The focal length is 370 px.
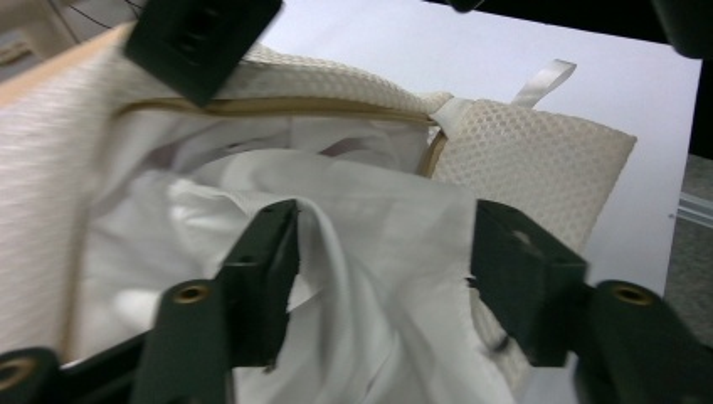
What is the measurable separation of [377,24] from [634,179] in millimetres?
268

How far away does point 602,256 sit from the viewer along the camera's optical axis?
196 millimetres

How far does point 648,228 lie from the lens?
20.3cm

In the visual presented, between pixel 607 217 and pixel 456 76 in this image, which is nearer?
pixel 607 217

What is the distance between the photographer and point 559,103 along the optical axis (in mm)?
272

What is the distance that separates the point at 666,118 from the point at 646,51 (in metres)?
0.085

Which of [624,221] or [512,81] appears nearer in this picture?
[624,221]

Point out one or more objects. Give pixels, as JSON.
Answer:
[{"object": "mesh bag", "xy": [538, 143]}, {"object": "cloth", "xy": [370, 253]}]

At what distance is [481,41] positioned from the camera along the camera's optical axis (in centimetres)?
33.3

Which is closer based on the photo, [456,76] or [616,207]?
[616,207]

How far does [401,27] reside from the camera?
1.192 ft

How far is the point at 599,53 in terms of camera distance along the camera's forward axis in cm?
30.4

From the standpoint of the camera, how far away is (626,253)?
0.195 metres

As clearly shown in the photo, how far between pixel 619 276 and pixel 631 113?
0.452 ft

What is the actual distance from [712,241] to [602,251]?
105.1cm

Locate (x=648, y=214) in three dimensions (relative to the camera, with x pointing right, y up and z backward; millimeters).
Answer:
(168, -7, -208)

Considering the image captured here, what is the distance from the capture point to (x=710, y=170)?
102.3 cm

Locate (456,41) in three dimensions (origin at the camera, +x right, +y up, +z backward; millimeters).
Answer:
(93, 150, -338)
